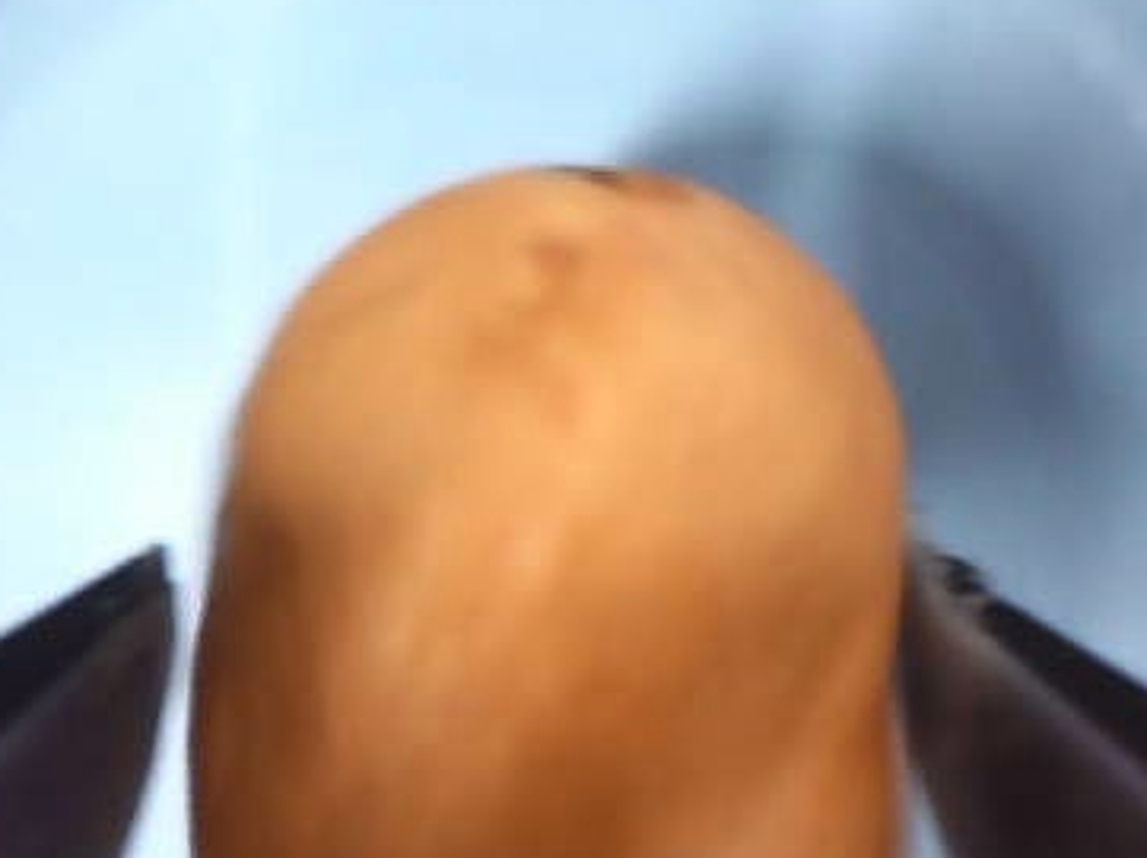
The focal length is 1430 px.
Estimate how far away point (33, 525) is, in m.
0.165
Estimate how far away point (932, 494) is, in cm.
14.8
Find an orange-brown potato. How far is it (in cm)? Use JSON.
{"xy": [548, 643], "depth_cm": 8.8}
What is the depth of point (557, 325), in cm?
9.7
